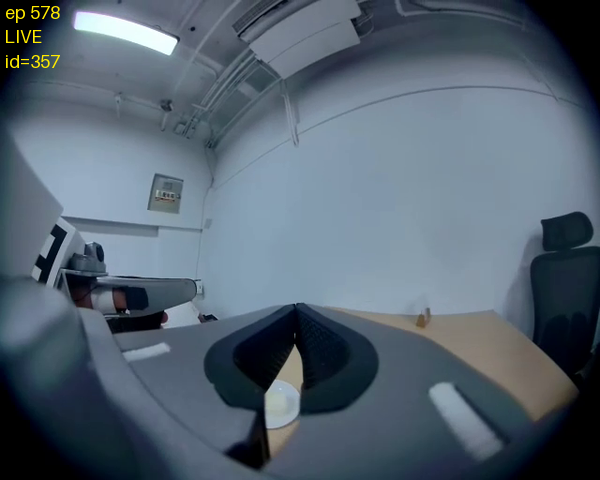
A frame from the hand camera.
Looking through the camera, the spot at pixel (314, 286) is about 84.9 centimetres away.
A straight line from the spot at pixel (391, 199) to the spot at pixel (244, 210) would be 121.5 centimetres long.
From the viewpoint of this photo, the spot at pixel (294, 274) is 93.7 centimetres away.
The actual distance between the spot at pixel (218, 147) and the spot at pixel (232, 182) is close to 91.4 centimetres.
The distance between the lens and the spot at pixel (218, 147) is 180.3 centimetres.
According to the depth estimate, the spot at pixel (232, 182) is 151.1 centimetres from the camera.
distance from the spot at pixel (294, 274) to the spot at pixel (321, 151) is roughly 86.1 centimetres
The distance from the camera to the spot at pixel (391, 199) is 64.2 centimetres.
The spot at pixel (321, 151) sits 88.7 centimetres from the camera.
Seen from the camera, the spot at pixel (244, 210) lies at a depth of 131.5 centimetres.
